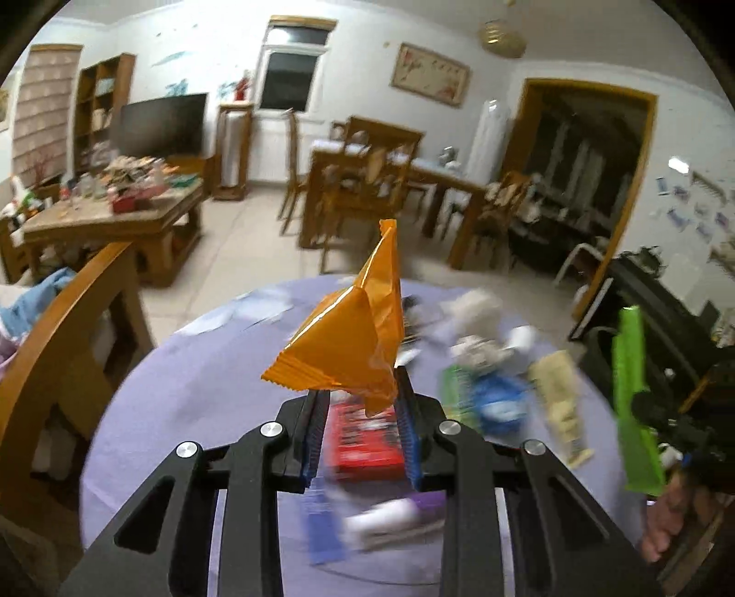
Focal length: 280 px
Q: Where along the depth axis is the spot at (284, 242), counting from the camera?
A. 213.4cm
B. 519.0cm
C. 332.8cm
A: A
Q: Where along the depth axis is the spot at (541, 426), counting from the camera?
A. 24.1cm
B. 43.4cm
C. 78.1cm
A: A
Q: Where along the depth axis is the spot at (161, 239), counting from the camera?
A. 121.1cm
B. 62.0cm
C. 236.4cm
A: A
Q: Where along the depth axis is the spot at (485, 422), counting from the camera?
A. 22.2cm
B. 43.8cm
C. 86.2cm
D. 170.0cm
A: A
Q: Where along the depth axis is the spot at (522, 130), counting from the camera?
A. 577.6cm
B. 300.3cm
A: B
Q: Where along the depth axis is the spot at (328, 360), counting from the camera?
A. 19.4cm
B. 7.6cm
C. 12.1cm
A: B
